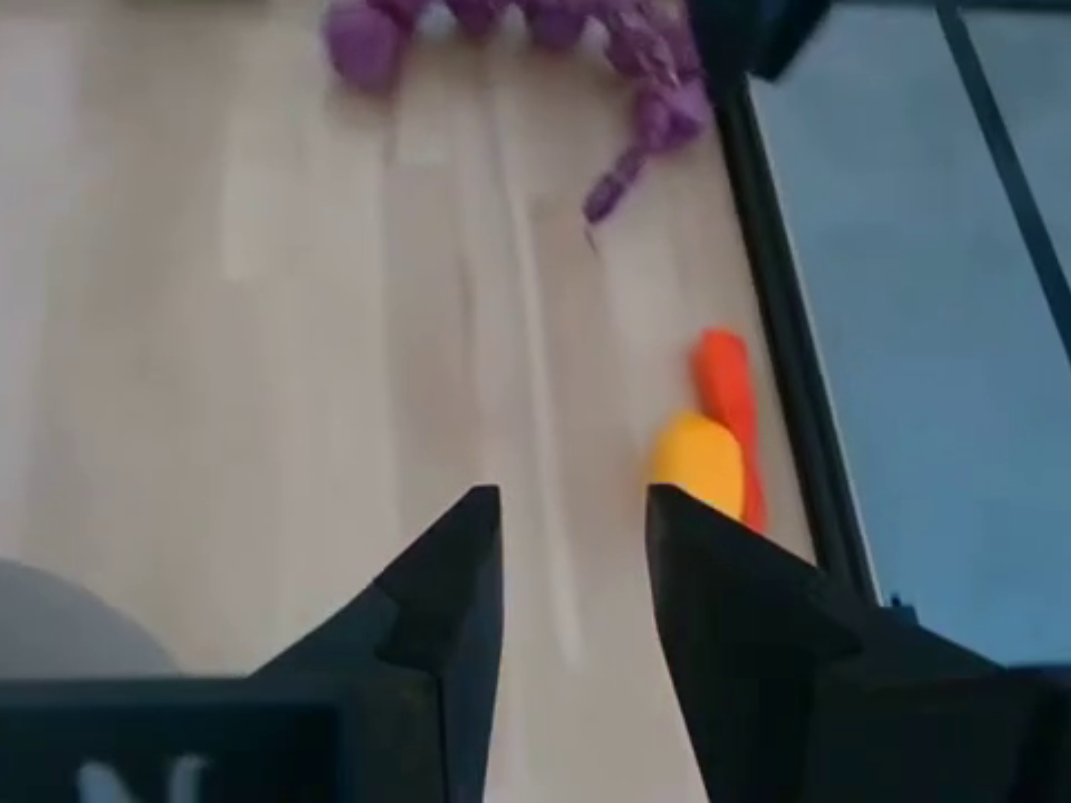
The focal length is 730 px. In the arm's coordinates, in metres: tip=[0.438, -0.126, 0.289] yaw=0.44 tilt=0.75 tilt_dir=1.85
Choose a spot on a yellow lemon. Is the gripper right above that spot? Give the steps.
Yellow lemon: at (699, 453)
Spot straight below the gripper: (444, 639)
Gap right in the picture ≈ 0.131 m
Gap up in the picture ≈ 0.094 m
Picture right, in the arm's axes = (cos(yaw), sin(yaw)) = (cos(0.44), sin(0.44)) = (0.905, 0.426)
Picture up, in the arm's axes = (-sin(yaw), cos(yaw)) = (-0.426, 0.905)
Move = gap right × picture right + gap up × picture up = 0.131 × (0.905, 0.426) + 0.094 × (-0.426, 0.905) = (0.079, 0.141) m
Target = tip + move = (0.438, -0.126) + (0.079, 0.141) = (0.517, 0.015) m
Distance to move = √(0.079² + 0.141²) = 0.162 m
Lined up (within 0.02 m)? 0.162 ≥ 0.02, so no
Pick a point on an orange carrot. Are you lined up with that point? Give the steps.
Orange carrot: at (719, 358)
Spot straight below the gripper: (444, 639)
Gap right in the picture ≈ 0.153 m
Gap up in the picture ≈ 0.156 m
Picture right, in the arm's axes = (cos(yaw), sin(yaw)) = (cos(0.44), sin(0.44)) = (0.905, 0.426)
Picture up, in the arm's axes = (-sin(yaw), cos(yaw)) = (-0.426, 0.905)
Move = gap right × picture right + gap up × picture up = 0.153 × (0.905, 0.426) + 0.156 × (-0.426, 0.905) = (0.072, 0.206) m
Target = tip + move = (0.438, -0.126) + (0.072, 0.206) = (0.510, 0.080) m
Distance to move = √(0.072² + 0.206²) = 0.218 m
Lined up (within 0.02 m)? 0.218 ≥ 0.02, so no
